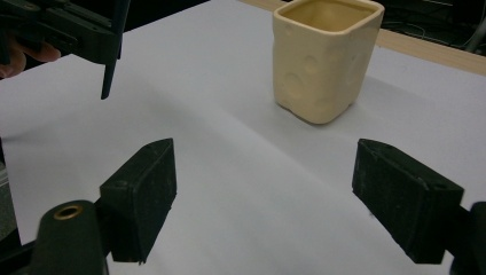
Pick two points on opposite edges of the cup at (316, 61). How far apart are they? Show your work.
Real span ≈ 9.4 cm
Opposite edges: (273, 61), (368, 61)
Span in the image = 368 - 273 = 95 px
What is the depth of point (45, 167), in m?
0.278
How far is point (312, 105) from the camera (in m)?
0.256
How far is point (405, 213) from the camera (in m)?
0.071
